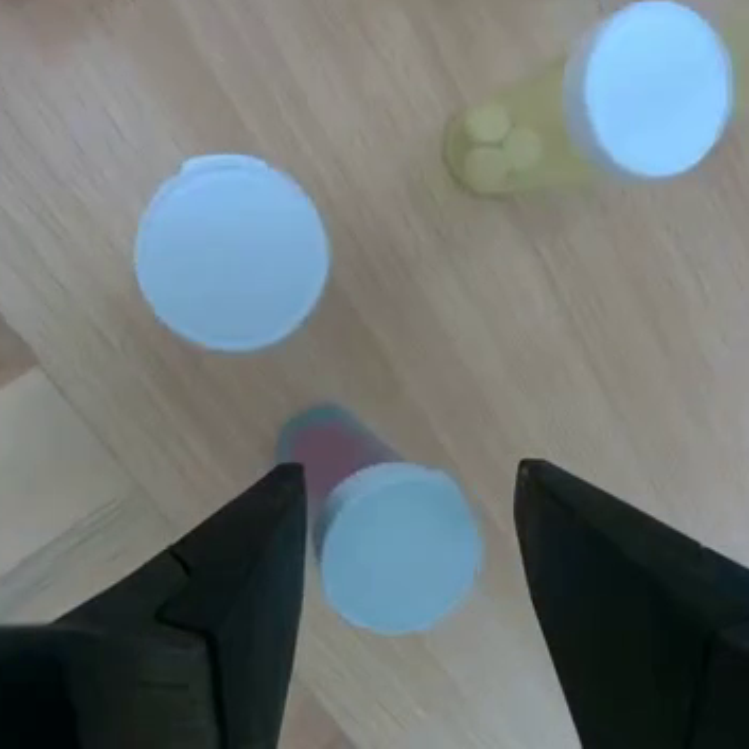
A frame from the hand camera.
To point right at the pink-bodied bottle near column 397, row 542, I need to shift 0.1 inches to the left and 0.2 inches down.
